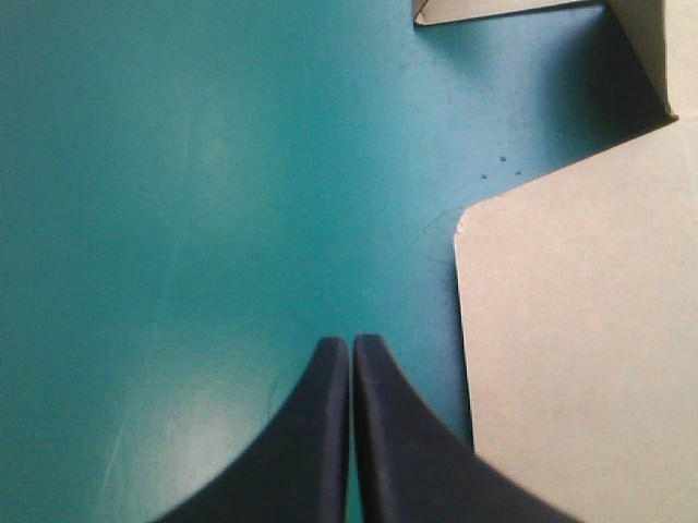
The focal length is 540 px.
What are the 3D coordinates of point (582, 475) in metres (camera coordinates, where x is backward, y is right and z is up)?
(-0.238, 0.104, -0.105)

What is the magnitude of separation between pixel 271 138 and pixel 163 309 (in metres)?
0.112

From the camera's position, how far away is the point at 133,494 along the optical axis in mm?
267

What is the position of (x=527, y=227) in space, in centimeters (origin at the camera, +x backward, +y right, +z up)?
(-27.2, 9.2, 0.4)

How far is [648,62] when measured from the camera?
277mm

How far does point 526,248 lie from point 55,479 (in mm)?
264

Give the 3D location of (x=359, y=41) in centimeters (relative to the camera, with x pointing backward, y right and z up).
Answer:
(-31.7, 0.9, 11.3)

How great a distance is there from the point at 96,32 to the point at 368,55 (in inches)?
7.08

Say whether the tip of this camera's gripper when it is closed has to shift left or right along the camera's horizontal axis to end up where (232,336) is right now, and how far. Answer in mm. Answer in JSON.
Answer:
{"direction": "left", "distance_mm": 60}

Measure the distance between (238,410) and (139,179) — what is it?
0.146m

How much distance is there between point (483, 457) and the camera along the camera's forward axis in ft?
0.808

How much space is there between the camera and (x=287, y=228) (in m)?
0.293

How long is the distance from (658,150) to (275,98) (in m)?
0.205

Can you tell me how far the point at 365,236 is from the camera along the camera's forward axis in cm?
28.4

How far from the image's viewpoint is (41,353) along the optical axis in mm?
296

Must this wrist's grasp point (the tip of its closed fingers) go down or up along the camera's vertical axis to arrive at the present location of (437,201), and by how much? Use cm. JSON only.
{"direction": "up", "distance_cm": 4.9}

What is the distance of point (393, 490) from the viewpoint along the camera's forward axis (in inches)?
2.51

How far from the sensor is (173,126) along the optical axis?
1.061ft

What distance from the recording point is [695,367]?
9.51 inches

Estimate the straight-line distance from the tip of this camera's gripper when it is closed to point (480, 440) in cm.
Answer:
15.5

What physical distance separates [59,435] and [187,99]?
19.8 centimetres

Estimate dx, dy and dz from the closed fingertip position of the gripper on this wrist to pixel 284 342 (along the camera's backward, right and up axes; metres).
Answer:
(-0.156, -0.033, -0.024)
